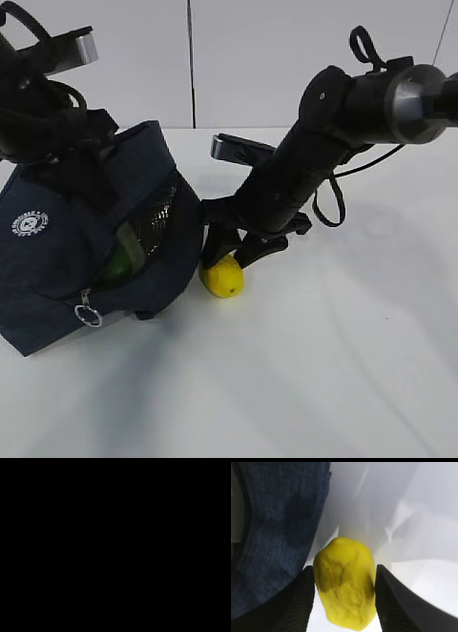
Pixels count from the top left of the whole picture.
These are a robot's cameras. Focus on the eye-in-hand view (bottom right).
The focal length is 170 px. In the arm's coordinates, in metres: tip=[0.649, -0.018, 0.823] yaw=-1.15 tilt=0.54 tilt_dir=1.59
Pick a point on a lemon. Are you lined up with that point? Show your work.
Lemon: pixel (344, 583)
Spot straight below the gripper: (343, 577)
Gap right in the picture ≈ 0.004 m
Gap up in the picture ≈ -0.002 m
Picture right, in the arm's axes = (cos(yaw), sin(yaw)) = (cos(-1.15), sin(-1.15)) = (0.408, -0.913)
Picture up, in the arm's axes = (-sin(yaw), cos(yaw)) = (0.913, 0.408)
Move = gap right × picture right + gap up × picture up = 0.004 × (0.408, -0.913) + (-0.002) × (0.913, 0.408) = (0.000, -0.004) m
Goal = tip + move = (0.649, -0.018) + (0.000, -0.004) = (0.649, -0.022) m
Length of the move = √(0.000² + (-0.004)²) = 0.004 m
Lined up (within 0.02 m)? 0.004 < 0.02, so yes
